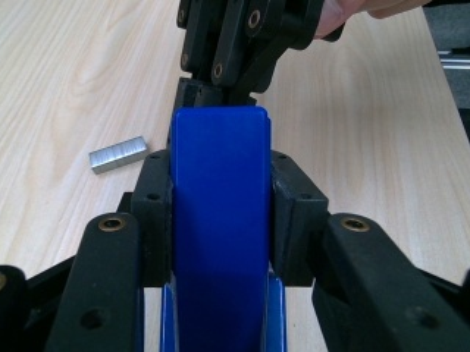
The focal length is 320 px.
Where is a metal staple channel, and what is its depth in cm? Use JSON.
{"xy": [128, 151], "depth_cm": 19.7}
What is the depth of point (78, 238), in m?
0.179
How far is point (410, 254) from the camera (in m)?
0.153
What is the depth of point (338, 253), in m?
0.064
